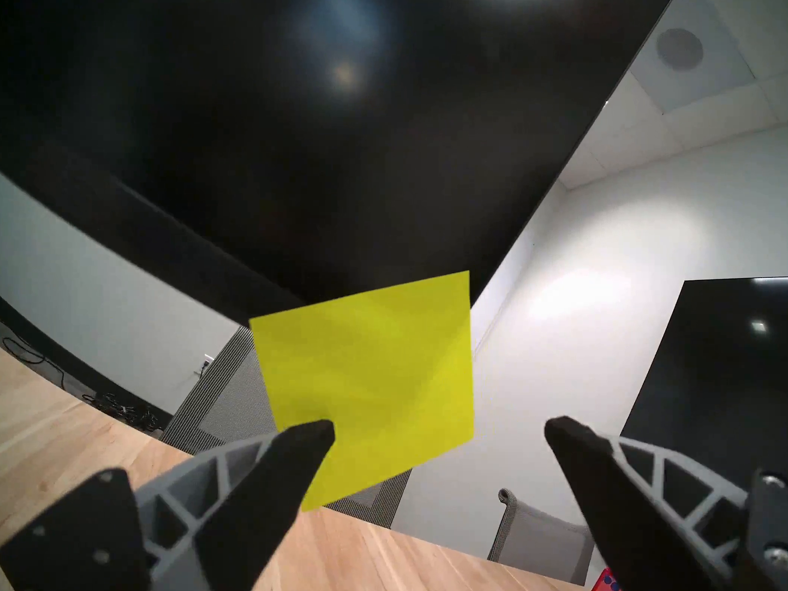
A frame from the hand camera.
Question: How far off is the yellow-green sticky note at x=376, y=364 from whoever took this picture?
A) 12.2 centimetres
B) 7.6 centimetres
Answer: A

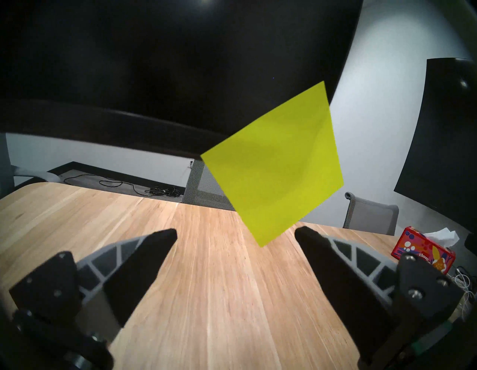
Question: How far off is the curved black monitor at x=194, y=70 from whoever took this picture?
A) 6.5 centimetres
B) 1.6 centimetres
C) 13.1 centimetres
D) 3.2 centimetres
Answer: A

